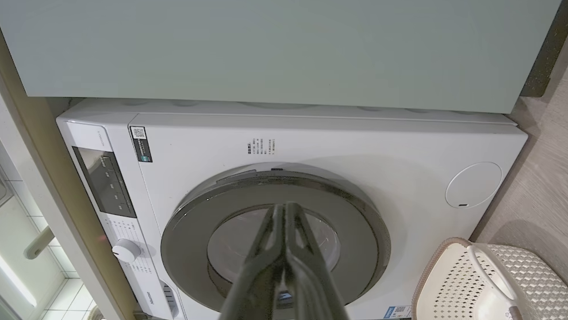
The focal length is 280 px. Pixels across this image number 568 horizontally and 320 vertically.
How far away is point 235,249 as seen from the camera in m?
0.635

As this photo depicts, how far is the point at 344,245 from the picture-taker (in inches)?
23.39

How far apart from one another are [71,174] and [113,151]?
0.424 feet

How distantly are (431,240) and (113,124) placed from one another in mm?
681

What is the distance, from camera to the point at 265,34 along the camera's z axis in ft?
1.288

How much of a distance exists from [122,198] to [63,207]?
0.107m

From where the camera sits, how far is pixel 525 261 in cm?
45.0

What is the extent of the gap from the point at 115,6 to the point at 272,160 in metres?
0.315

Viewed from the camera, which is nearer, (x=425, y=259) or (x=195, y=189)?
(x=195, y=189)

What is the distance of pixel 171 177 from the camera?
50.6 cm

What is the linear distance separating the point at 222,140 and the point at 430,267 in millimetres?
503

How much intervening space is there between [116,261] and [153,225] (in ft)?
0.623

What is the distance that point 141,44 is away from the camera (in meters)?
0.396

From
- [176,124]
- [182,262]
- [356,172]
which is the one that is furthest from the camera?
[182,262]

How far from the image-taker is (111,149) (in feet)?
1.600

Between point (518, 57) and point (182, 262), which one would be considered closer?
point (518, 57)

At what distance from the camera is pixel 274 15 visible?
38.1 cm

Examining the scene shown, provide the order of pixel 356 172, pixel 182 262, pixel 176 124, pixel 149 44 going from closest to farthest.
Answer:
pixel 149 44, pixel 176 124, pixel 356 172, pixel 182 262

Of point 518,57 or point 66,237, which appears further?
point 66,237

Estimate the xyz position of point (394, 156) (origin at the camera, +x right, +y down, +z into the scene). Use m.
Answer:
(0.196, -0.004, 0.499)

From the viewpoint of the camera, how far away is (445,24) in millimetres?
396

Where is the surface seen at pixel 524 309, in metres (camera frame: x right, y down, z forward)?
(0.333, 0.208, 0.371)

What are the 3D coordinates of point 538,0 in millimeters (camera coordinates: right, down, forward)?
(361, -227, 384)
